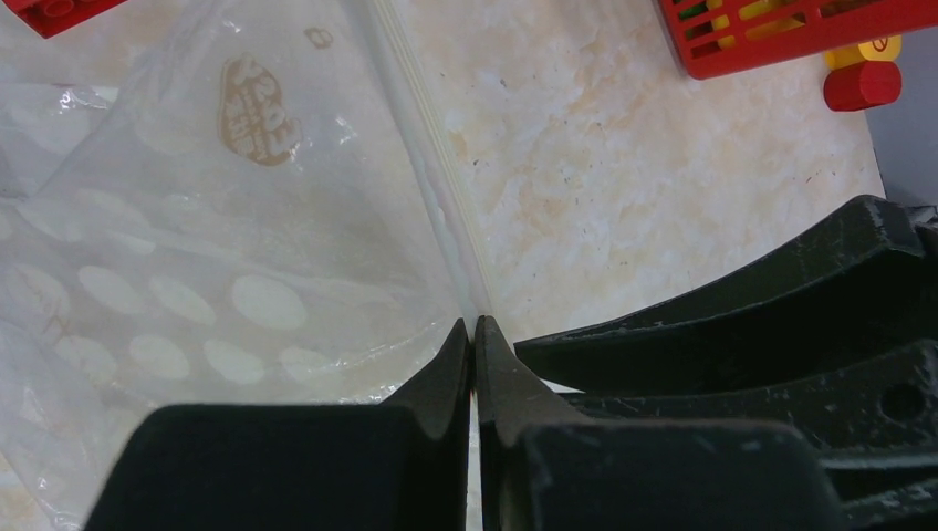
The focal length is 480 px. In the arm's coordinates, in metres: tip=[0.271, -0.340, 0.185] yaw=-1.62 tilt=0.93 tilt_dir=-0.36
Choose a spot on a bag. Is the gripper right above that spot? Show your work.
Bag: at (229, 271)
Spot straight below the gripper: (376, 295)
Offset right in the picture: about -0.084 m
Offset up in the picture: about 0.014 m
Picture right, in the arm's axes = (cos(yaw), sin(yaw)) = (cos(-1.62), sin(-1.62)) = (-0.049, -0.999)
Picture up, in the arm's axes = (-sin(yaw), cos(yaw)) = (0.999, -0.049)
Move = offset right * picture right + offset up * picture up = -0.084 * (-0.049, -0.999) + 0.014 * (0.999, -0.049) = (0.018, 0.083) m
Target = tip + move = (0.271, -0.340) + (0.018, 0.083) = (0.289, -0.257) m
Length of the move = sqrt(0.018^2 + 0.083^2) = 0.085 m
Lined up (within 0.02 m)? 0.085 >= 0.02, so no
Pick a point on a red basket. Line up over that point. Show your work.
Red basket: at (733, 35)
Spot straight below the gripper: (376, 295)
Offset right in the picture: about 0.237 m
Offset up in the picture: about 0.182 m
Picture right, in the arm's axes = (cos(yaw), sin(yaw)) = (cos(-1.62), sin(-1.62)) = (-0.049, -0.999)
Picture up, in the arm's axes = (-sin(yaw), cos(yaw)) = (0.999, -0.049)
Move = offset right * picture right + offset up * picture up = 0.237 * (-0.049, -0.999) + 0.182 * (0.999, -0.049) = (0.170, -0.246) m
Target = tip + move = (0.271, -0.340) + (0.170, -0.246) = (0.441, -0.586) m
Length of the move = sqrt(0.170^2 + (-0.246)^2) = 0.299 m
Already lined up (within 0.02 m)? 0.299 >= 0.02, so no
